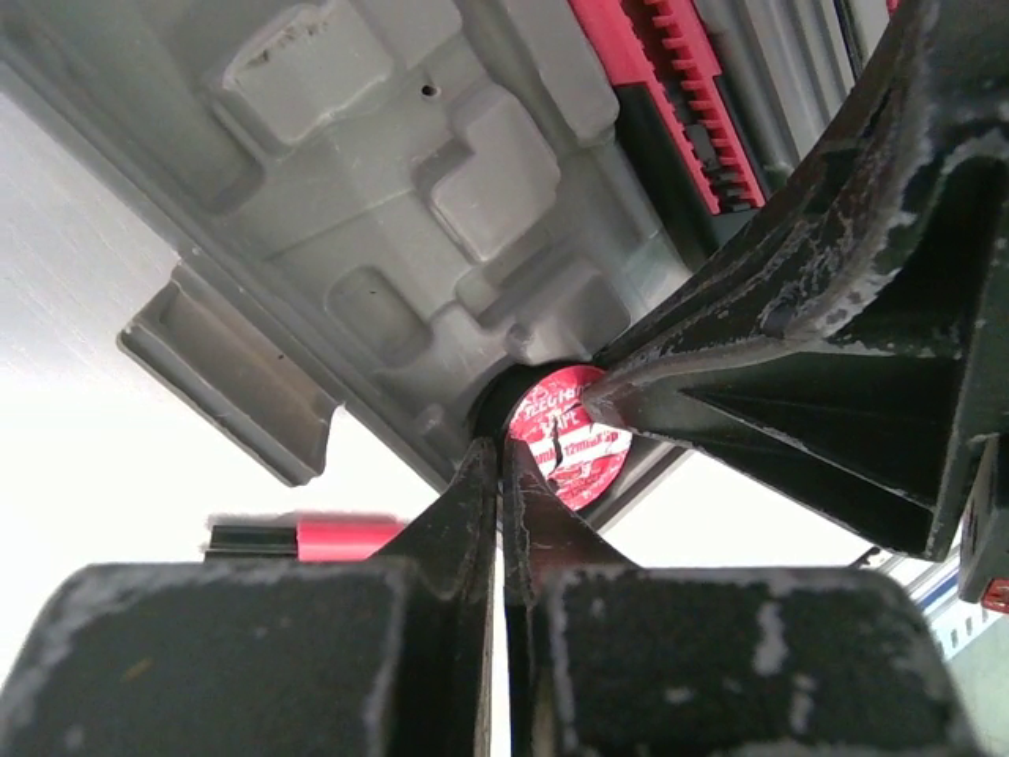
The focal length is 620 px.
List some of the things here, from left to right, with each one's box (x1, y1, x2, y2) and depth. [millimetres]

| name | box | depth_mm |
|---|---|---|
| gray plastic tool case | [0, 0, 689, 487] | 127 |
| red and black tool | [205, 517, 404, 561] | 161 |
| red socket rail | [571, 0, 765, 214] | 131 |

